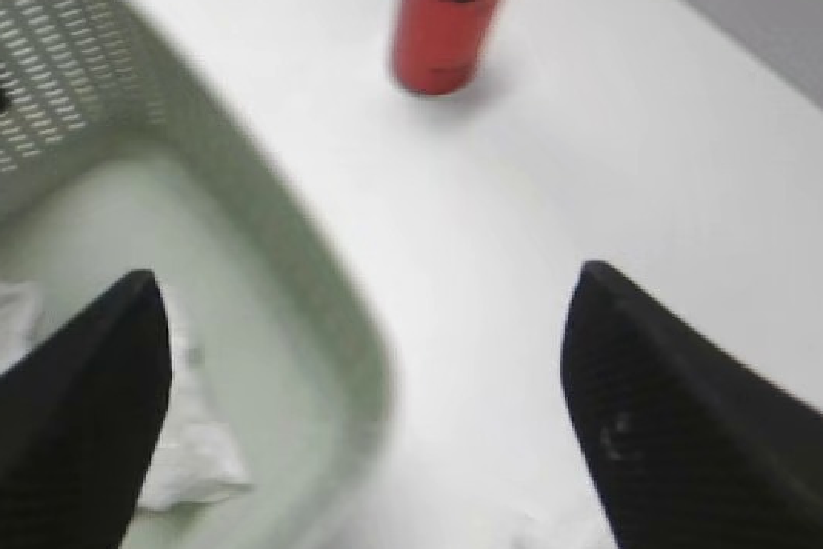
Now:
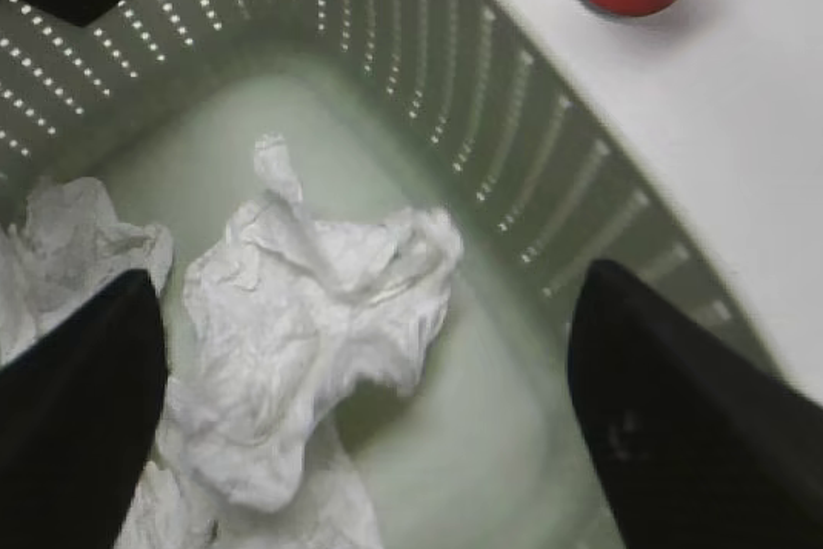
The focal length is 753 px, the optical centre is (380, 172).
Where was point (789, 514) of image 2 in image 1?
on the gripper
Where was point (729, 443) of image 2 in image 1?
on the gripper
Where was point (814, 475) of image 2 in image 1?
on the gripper
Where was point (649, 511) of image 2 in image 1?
on the gripper
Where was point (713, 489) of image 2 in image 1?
on the gripper
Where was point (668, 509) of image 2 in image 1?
on the gripper
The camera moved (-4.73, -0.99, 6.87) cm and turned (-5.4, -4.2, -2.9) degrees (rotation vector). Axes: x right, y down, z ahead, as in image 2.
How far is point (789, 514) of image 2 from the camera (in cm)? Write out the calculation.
Same point in image 1: it moves with the camera, so can't triangulate
Depth by eye ≈ 6.5 cm
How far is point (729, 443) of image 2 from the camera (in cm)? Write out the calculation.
Same point in image 1: it moves with the camera, so can't triangulate
Depth by eye ≈ 7.5 cm
